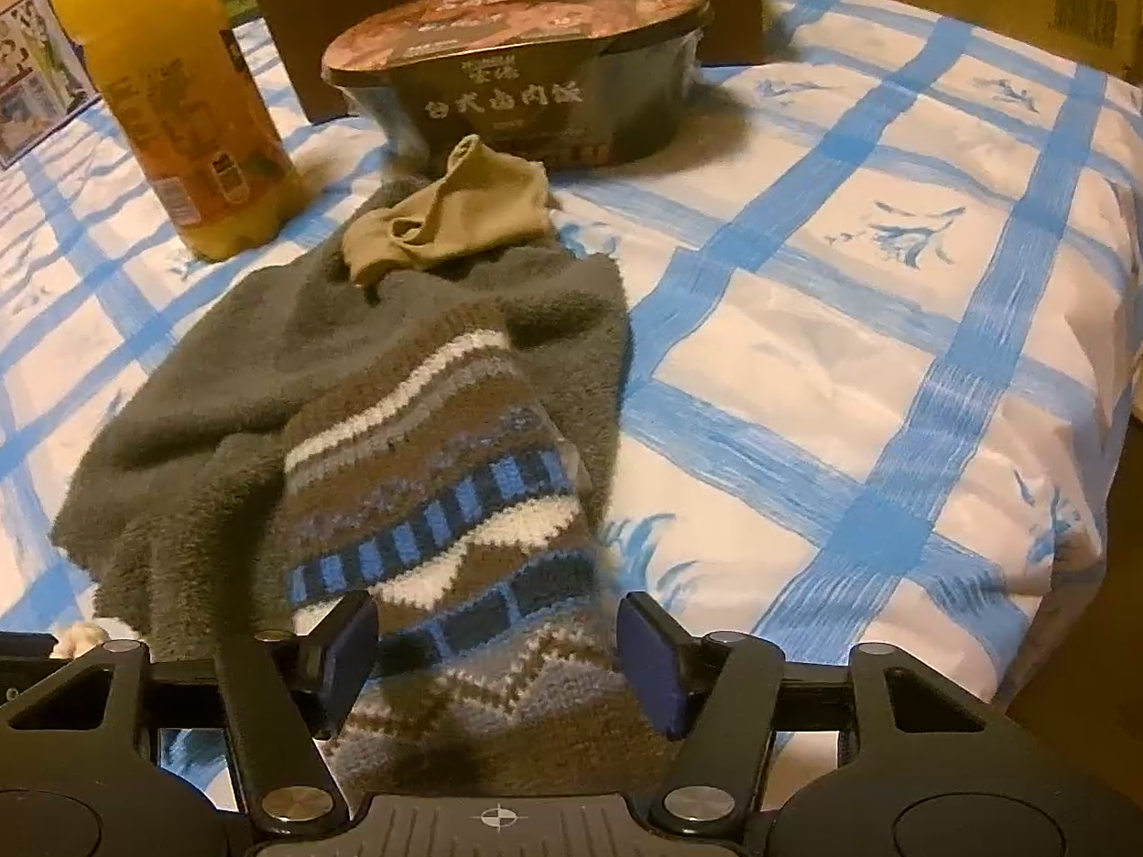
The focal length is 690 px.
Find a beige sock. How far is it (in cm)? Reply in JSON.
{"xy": [491, 199], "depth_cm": 29.7}
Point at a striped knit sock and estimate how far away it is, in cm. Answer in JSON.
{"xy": [430, 488], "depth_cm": 19.1}
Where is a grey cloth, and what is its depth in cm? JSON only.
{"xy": [303, 319], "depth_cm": 30.2}
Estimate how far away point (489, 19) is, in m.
0.301
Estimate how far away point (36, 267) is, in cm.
46.9
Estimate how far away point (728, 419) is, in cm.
22.5
